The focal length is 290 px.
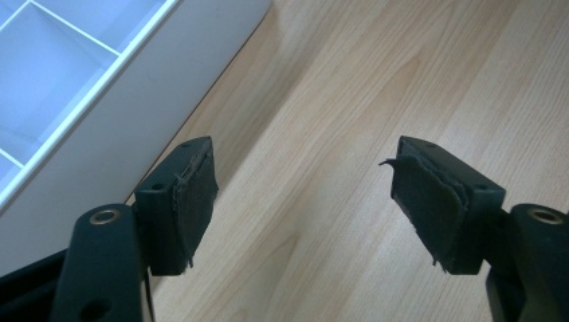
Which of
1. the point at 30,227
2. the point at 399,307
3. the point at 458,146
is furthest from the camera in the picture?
the point at 458,146

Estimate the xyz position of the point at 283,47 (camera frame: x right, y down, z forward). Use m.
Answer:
(-0.001, -0.077, 0.198)

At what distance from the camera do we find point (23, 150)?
6.15 inches

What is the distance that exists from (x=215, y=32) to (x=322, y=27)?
85 millimetres

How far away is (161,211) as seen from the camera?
7.2 centimetres

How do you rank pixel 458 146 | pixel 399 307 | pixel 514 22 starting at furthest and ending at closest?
pixel 514 22
pixel 458 146
pixel 399 307

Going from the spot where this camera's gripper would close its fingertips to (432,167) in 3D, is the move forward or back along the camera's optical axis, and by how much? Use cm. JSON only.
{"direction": "back", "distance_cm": 2.3}

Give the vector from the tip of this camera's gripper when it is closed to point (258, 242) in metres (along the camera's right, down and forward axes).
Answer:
(-0.020, 0.051, 0.059)

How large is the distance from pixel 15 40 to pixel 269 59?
0.133 m

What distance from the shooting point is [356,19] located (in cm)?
20.3

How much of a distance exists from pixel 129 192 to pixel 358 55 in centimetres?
16.7

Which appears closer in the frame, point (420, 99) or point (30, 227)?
point (30, 227)

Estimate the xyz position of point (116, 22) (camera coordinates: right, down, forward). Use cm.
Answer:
(-10.7, -8.8, 18.4)

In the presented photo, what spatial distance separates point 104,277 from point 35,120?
167mm

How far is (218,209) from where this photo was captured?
0.172 m

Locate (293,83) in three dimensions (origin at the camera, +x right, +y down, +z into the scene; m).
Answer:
(0.006, -0.051, 0.191)

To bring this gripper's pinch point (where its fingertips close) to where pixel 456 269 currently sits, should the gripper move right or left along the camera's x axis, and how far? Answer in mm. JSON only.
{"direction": "right", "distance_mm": 41}

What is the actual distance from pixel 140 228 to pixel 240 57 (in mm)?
152

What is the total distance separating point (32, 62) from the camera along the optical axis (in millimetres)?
153

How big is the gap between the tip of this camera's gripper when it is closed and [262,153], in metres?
0.074

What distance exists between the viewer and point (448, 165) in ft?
0.269

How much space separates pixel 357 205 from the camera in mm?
172

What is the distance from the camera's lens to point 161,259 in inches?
2.98

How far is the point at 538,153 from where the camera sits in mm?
179

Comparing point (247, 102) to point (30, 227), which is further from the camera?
point (247, 102)

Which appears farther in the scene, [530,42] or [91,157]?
[530,42]

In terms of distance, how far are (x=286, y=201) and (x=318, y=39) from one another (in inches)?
4.45
